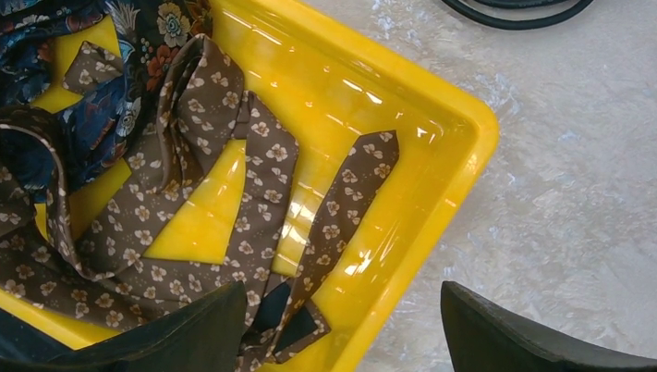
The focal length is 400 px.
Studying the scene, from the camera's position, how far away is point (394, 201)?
268mm

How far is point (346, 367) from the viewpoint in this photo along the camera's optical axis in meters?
0.23

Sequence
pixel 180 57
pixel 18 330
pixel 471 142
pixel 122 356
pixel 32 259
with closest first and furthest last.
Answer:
pixel 122 356, pixel 471 142, pixel 180 57, pixel 32 259, pixel 18 330

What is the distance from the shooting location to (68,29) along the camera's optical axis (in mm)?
270

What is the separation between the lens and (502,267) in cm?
26.8

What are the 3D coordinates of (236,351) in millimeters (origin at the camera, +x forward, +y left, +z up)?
(129, 29, -53)

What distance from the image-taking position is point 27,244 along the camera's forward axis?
10.54 inches

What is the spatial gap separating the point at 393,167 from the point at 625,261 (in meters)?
0.17

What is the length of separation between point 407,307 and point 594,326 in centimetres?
12.8

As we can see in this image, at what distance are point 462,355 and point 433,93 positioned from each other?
0.12 m

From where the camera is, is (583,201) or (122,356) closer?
(122,356)

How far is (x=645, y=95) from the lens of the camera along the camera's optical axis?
0.23 meters

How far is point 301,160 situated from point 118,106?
0.382 ft

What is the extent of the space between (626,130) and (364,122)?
16.5 centimetres

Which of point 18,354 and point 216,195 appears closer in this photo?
point 216,195

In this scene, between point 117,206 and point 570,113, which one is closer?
point 570,113

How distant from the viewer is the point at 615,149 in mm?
243

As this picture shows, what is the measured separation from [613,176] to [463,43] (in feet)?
0.42

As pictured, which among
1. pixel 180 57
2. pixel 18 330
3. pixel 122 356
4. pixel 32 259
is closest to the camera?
pixel 122 356

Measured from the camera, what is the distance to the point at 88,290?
0.28 meters

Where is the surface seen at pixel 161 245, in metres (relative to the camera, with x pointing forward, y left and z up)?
(0.300, 0.123, -0.044)

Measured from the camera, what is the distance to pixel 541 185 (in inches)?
10.00

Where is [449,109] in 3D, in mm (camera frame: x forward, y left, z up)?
(192, -59, 37)
